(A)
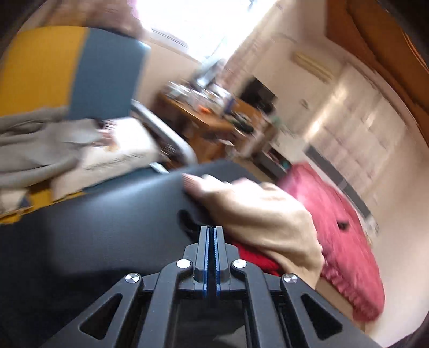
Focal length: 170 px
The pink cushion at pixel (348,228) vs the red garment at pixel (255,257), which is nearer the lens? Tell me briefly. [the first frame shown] The red garment sits closer.
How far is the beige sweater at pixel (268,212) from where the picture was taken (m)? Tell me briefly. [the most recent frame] Somewhere near 0.380 m.
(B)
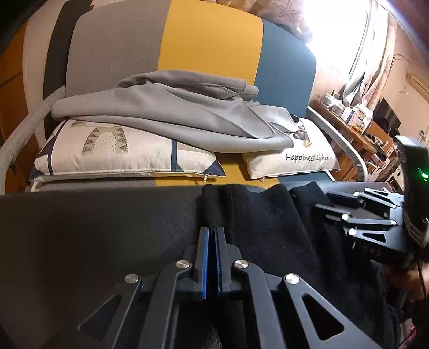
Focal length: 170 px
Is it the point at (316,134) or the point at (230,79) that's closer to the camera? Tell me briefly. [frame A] The point at (230,79) is closer.
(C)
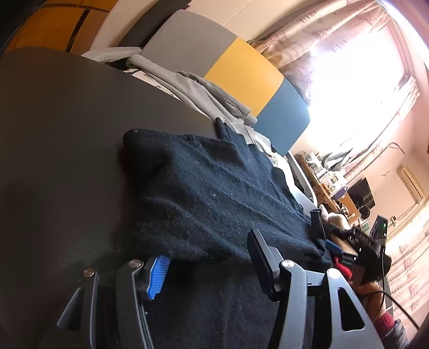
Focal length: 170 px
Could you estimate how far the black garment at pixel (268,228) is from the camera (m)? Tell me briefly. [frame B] 0.149 m.
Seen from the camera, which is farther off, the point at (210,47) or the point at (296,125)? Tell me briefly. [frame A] The point at (296,125) is the farther one.
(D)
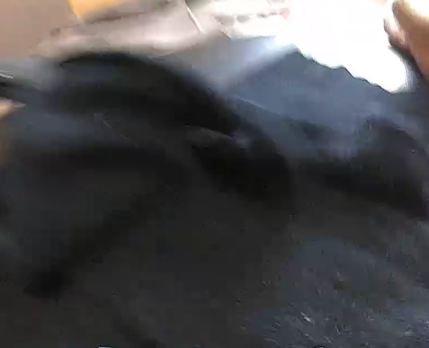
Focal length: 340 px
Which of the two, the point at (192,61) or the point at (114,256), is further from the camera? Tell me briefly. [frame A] Probably the point at (192,61).
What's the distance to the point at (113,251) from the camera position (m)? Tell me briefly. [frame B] It's roughly 0.106 m from the lens.
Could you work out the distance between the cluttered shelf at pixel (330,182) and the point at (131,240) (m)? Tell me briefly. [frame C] About 1.715 m apart.
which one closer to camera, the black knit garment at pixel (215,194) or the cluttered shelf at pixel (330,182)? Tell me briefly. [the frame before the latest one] Going with the black knit garment.
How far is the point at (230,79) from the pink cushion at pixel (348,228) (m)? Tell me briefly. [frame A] 1.833 m
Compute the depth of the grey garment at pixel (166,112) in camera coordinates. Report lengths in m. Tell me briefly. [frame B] About 0.359 m from the camera.
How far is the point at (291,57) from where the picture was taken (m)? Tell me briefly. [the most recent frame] Estimated at 0.380 m.
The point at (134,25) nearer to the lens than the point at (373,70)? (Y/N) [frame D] N
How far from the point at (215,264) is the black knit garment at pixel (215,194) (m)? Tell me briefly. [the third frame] That's roughly 0.064 m.
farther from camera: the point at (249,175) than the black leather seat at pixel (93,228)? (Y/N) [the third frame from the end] Y
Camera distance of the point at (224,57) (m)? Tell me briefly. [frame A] Somewhere near 1.155 m.
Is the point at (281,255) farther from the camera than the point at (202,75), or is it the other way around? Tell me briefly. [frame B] It's the point at (202,75).
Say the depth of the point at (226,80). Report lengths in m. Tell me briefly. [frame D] That's 0.355 m.
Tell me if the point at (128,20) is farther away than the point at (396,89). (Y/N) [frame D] Y
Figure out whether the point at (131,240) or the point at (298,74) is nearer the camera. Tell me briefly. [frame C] Going with the point at (131,240).
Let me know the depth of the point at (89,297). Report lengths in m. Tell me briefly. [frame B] I'd estimate 0.074 m.
